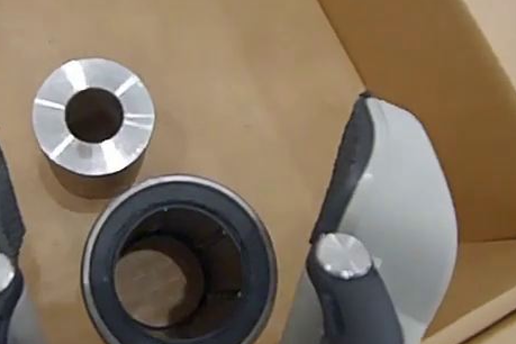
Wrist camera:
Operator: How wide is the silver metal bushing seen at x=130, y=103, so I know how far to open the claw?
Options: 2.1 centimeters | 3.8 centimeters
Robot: 3.8 centimeters
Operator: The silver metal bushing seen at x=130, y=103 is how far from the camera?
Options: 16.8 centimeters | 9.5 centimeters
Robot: 16.8 centimeters
